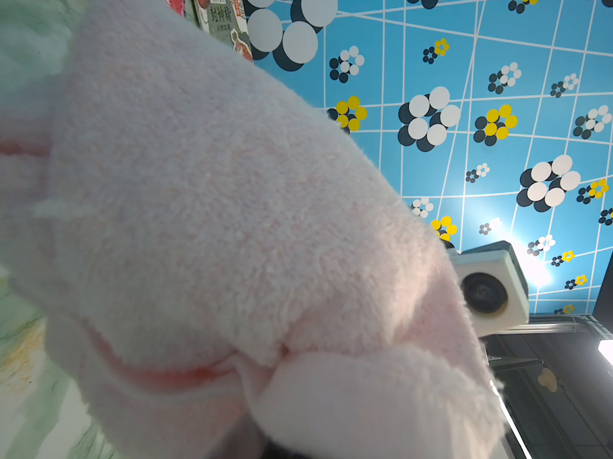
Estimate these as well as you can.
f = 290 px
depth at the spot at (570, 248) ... 28.3 inches.
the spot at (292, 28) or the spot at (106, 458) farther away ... The spot at (292, 28).
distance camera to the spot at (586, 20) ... 20.8 inches.
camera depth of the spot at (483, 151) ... 25.9 inches.
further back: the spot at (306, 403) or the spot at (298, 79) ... The spot at (298, 79).
